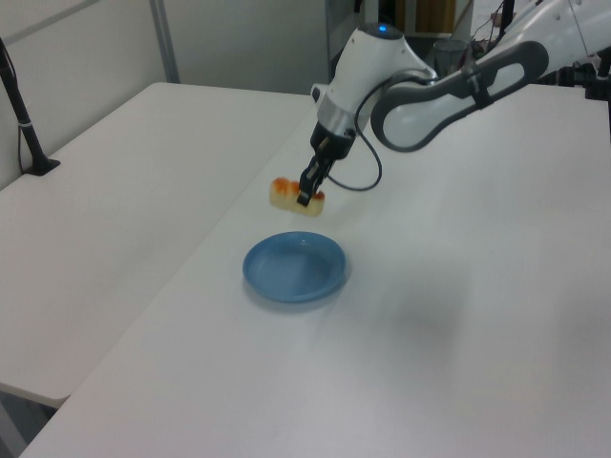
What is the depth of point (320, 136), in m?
1.014
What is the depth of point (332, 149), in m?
1.016
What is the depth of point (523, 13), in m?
0.829
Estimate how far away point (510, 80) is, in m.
0.816
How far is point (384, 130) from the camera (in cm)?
87.4
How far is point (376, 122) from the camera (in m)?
0.883
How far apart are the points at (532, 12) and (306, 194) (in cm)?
48.5
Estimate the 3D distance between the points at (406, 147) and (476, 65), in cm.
15.3
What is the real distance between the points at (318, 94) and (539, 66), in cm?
37.3
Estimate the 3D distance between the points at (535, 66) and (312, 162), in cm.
39.8
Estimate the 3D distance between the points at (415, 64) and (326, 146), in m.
0.203
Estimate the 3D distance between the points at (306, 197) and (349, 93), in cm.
24.0
